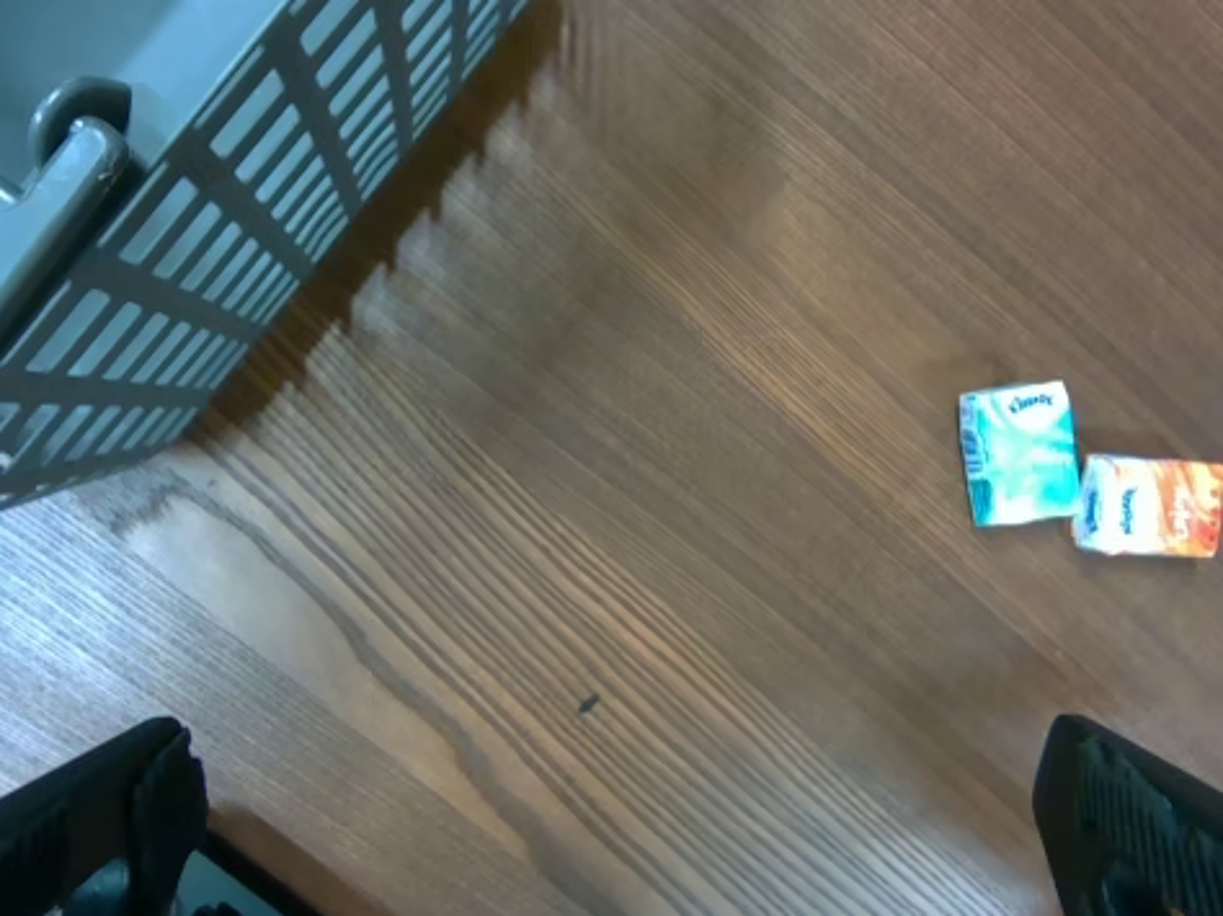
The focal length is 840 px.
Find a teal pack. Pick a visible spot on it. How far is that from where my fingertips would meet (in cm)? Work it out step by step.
Where the fingertips would meet: at (612, 764), depth: about 9.5 cm
Teal pack: at (1017, 434), depth: about 43.8 cm
Ahead = object depth - fingertip depth = 43.8 - 9.5 = 34.3 cm
Right of the fingertips: about 20.9 cm
Down from the fingertips: about -5.1 cm
Total distance = sqrt(ahead^2 + right^2 + down^2) = sqrt(34.3^2 + 20.9^2 + (-5.1)^2) = 40.5 cm
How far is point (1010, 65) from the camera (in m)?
0.47
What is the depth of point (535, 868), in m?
0.44
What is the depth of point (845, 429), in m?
0.46
